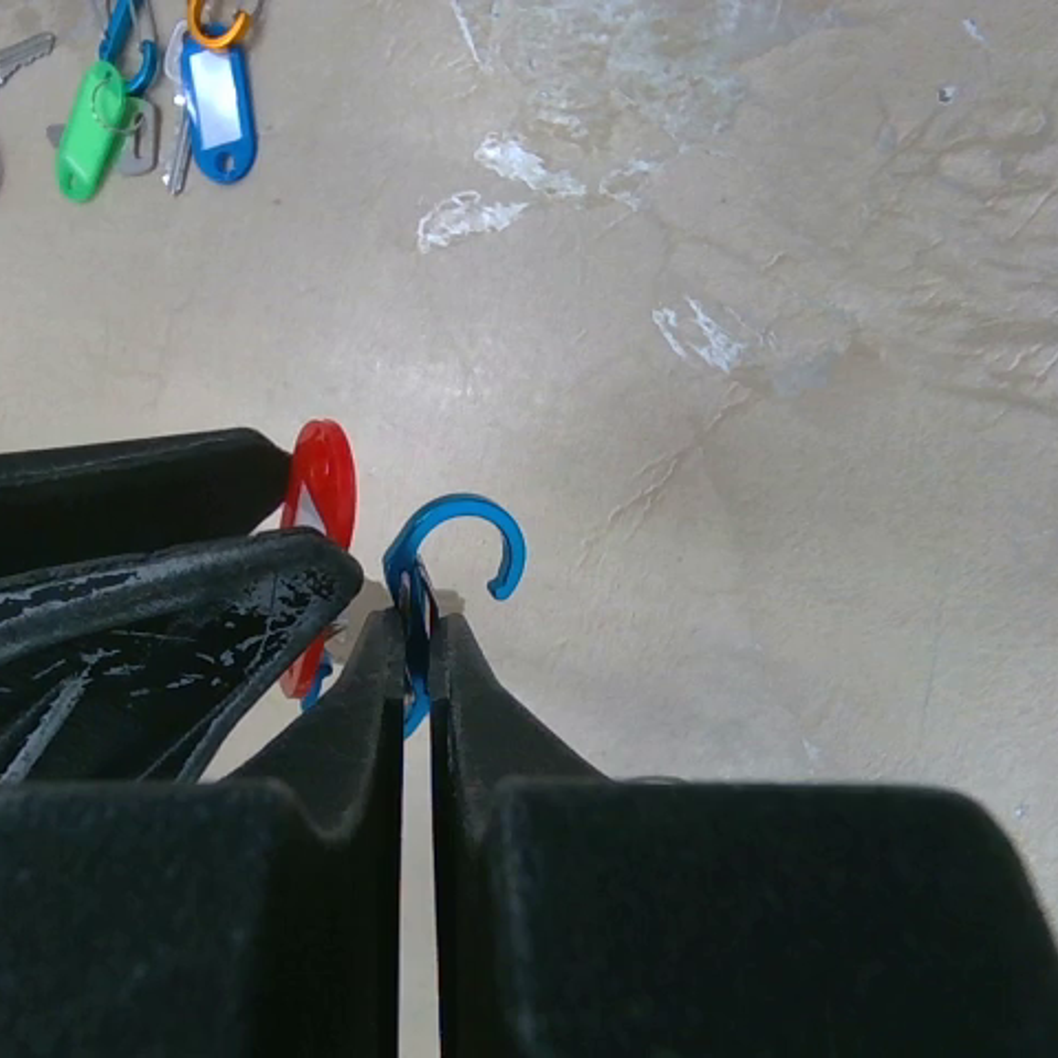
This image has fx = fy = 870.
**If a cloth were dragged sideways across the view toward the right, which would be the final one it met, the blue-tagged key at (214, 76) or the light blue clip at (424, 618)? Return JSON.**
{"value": "the light blue clip"}

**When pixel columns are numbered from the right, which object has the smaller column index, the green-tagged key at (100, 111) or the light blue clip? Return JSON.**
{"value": "the light blue clip"}

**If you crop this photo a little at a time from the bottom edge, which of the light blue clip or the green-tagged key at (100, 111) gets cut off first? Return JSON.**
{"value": "the light blue clip"}

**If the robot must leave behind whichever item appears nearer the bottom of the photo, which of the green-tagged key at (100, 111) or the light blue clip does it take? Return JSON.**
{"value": "the green-tagged key"}

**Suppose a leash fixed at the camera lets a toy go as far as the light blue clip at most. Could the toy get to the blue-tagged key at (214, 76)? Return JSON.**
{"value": "no"}

